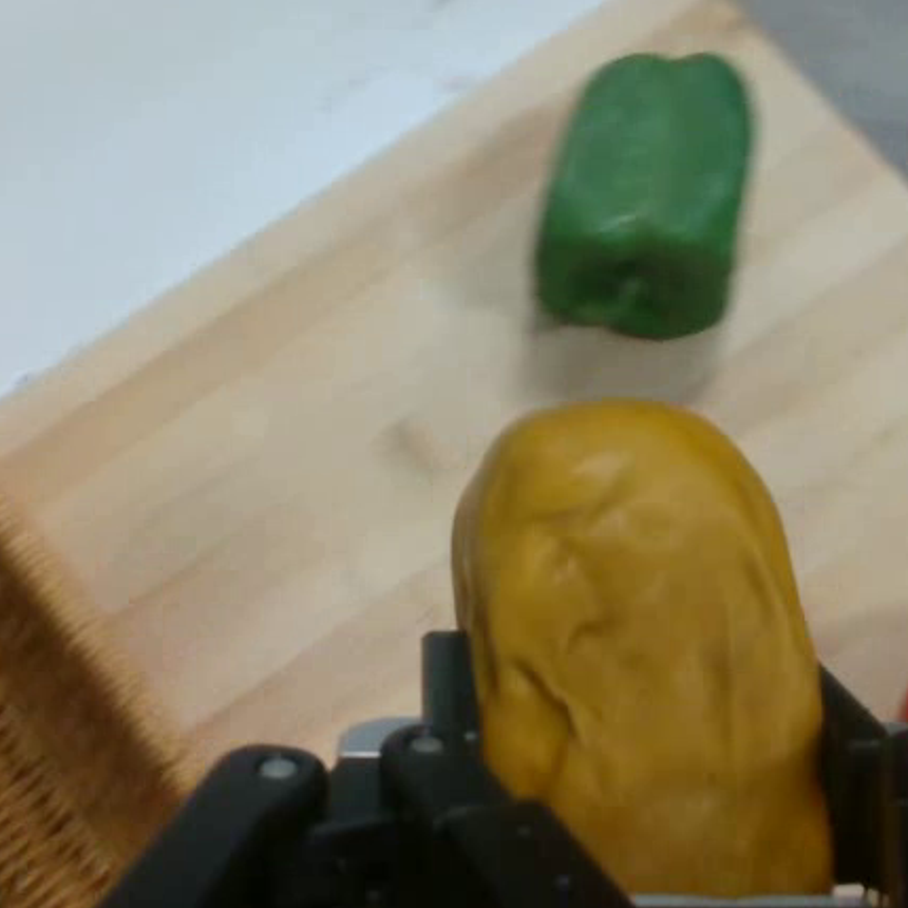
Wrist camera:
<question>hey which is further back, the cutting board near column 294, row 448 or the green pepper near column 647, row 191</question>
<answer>the cutting board</answer>
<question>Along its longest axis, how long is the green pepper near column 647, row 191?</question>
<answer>approx. 3 inches</answer>
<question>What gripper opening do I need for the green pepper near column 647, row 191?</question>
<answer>approx. 2 inches</answer>
